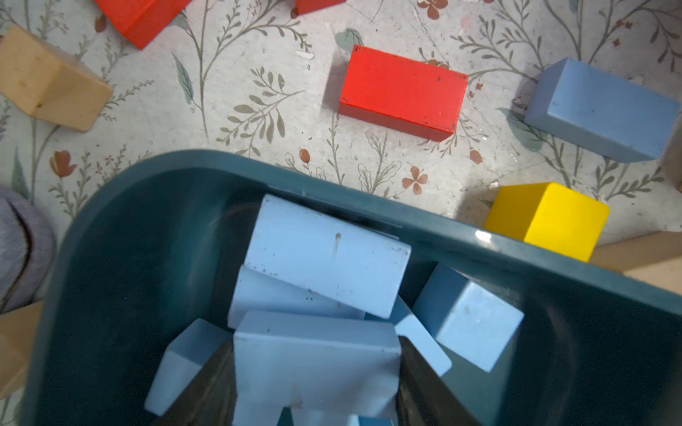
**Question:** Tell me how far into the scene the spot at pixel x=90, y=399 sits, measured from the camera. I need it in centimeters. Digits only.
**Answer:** 8.9

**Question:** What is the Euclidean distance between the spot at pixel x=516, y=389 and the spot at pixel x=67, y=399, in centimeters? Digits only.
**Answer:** 20.3

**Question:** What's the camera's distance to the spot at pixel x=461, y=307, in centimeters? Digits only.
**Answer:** 10.4

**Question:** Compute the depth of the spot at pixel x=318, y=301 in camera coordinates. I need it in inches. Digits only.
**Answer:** 3.8

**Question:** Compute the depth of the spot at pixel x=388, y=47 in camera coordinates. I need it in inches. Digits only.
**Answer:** 4.9

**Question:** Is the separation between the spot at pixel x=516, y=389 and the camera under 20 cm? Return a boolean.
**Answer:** true

